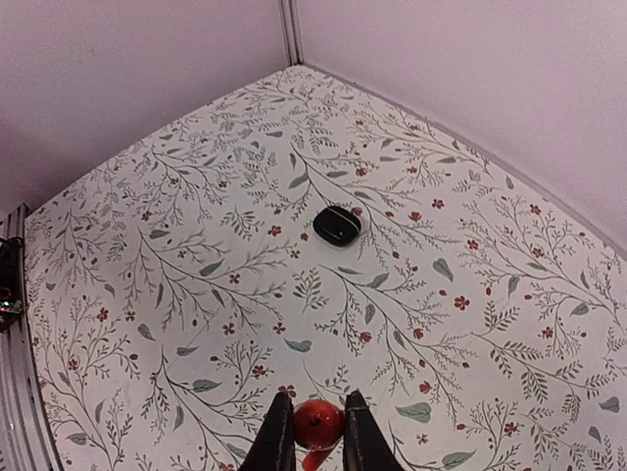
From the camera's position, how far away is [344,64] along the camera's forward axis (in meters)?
0.654

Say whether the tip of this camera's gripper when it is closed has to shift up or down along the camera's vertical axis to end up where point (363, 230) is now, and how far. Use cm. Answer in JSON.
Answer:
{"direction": "up", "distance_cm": 5.7}

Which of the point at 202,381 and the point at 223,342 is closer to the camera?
the point at 202,381

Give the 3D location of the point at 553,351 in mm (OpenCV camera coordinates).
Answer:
(251, 124, 276)

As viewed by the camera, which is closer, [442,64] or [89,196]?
[442,64]

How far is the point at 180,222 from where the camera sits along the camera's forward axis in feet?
1.441

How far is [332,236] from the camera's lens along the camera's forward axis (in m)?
0.380

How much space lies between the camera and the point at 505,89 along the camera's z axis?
1.309 ft

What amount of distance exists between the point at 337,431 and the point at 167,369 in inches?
12.01

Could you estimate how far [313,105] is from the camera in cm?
59.2

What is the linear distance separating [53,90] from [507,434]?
0.852 m

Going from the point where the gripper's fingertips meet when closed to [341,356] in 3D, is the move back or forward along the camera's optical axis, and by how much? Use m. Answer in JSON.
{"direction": "forward", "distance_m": 0.214}

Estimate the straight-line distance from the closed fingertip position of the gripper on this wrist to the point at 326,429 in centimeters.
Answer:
1.3

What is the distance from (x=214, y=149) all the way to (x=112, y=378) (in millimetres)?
387

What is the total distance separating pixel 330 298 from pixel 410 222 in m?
0.141

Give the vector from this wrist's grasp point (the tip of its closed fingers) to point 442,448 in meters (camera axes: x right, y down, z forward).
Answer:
(0.112, 0.138, 0.147)

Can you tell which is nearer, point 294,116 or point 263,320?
point 263,320

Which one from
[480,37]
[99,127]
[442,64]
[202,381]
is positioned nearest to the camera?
[202,381]

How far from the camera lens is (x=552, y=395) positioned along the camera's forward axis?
248 millimetres

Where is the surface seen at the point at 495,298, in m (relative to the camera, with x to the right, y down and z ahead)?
(0.196, 0.071, 0.324)

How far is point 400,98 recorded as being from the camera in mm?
590

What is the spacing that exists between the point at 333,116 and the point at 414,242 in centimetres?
29.3

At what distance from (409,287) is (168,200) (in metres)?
0.360

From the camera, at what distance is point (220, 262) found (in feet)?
1.282

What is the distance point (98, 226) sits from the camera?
0.456 meters

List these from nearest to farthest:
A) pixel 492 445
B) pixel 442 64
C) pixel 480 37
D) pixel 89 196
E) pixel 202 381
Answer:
pixel 492 445, pixel 202 381, pixel 480 37, pixel 442 64, pixel 89 196

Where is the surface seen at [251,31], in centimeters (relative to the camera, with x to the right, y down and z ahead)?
(-14.6, -46.4, 66.7)
